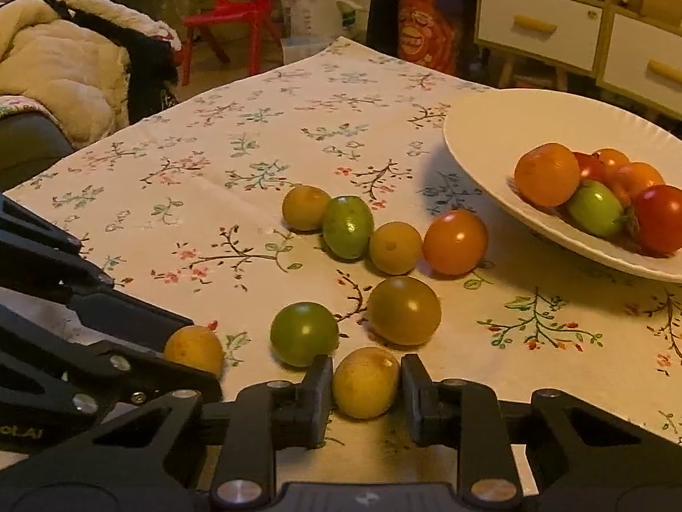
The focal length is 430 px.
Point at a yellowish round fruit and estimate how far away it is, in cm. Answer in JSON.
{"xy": [366, 381], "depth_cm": 14.6}
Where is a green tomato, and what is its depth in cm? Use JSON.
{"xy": [303, 332], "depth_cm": 16.4}
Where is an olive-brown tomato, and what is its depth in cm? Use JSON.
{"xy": [403, 310], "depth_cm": 17.1}
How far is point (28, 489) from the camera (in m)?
0.043
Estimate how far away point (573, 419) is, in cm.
8.0
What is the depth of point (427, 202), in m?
0.261
